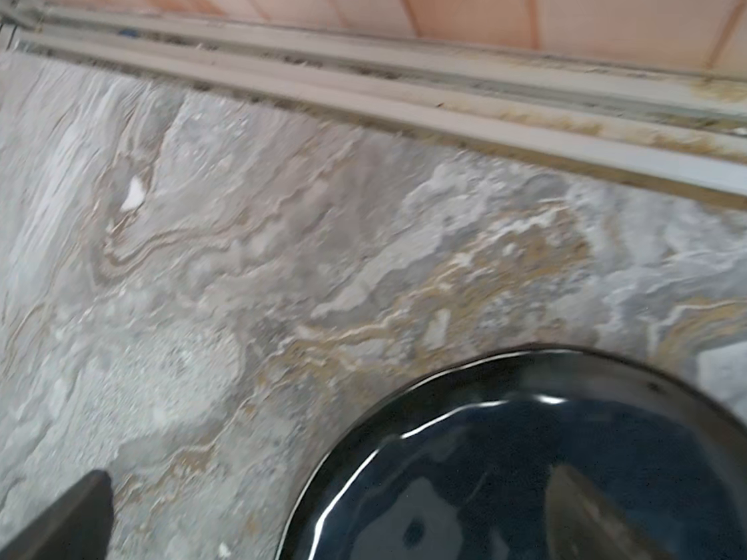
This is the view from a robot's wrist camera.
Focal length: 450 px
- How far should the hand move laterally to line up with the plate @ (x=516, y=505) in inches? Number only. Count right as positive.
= 2.5
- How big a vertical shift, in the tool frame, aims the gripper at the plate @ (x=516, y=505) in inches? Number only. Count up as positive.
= -2.0
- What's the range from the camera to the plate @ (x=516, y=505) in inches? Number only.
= 5.8
